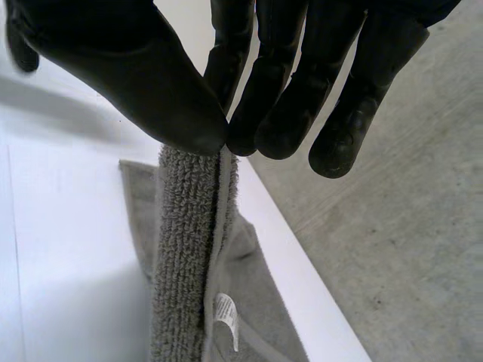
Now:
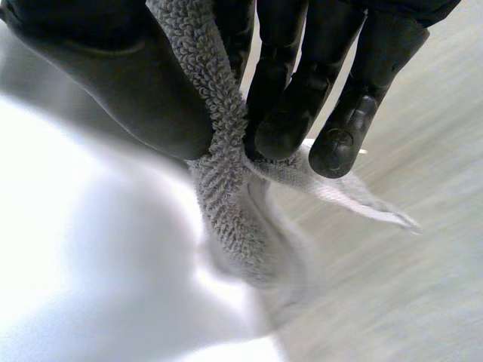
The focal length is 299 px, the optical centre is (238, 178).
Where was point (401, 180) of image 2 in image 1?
[437, 150]
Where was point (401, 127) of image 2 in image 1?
[435, 101]
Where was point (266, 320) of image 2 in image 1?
[322, 283]
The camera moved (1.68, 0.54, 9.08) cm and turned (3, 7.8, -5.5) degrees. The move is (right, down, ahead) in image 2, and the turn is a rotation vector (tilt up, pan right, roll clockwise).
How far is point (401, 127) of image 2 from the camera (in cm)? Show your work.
Match in image 1: (435, 101)
Lens distortion: small
Corrected for the turn = (435, 101) rotated by (-3, -7.8, 5.5) degrees = (385, 138)
Disparity in x = 385 - 401 = -16 px
Pixels from centre = 385 - 238 = 147 px
Depth = (focal length * move right - pixels from centre * move ahead) / disparity = (299 * 1.68 - 147 * 9.08) / (-16) = (502.32 - 1334.76) / (-16) = -832.44 / (-16) = 52.0 cm
